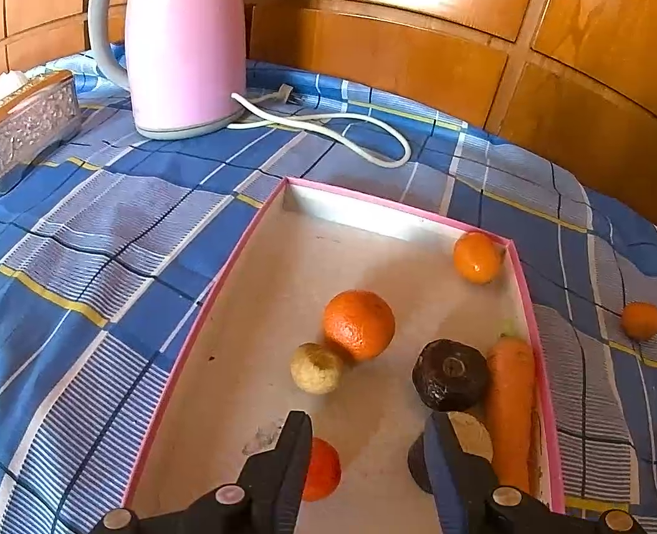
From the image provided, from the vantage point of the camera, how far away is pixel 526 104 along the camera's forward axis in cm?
45.1

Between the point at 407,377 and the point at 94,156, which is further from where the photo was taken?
the point at 94,156

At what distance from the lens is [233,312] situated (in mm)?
219

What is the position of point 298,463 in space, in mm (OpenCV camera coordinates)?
(-9, 53, 94)

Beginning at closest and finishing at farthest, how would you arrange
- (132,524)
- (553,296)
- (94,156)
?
(132,524) < (553,296) < (94,156)

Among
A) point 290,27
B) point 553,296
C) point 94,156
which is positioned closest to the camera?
point 553,296

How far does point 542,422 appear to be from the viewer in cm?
17.0

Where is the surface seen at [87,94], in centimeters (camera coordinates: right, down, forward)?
(-44.0, -32.8, 54.7)

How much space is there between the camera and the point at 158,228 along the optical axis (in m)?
0.282

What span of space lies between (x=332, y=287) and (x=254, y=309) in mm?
54

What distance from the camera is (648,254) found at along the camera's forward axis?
0.363 meters

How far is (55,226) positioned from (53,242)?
2.6 cm

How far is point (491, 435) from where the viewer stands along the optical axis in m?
0.172

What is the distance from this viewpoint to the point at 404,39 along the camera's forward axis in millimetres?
452

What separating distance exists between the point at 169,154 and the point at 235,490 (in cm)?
37.3

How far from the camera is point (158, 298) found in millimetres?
231

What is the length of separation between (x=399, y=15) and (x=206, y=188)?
13.86 inches

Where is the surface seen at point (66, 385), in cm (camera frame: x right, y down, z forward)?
(-15.1, 6.0, 17.3)

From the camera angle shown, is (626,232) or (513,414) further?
(626,232)

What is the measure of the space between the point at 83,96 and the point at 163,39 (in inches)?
13.64

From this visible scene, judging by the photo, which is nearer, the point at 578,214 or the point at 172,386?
the point at 172,386

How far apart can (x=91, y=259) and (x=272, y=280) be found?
145mm

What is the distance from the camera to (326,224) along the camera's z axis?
0.984ft
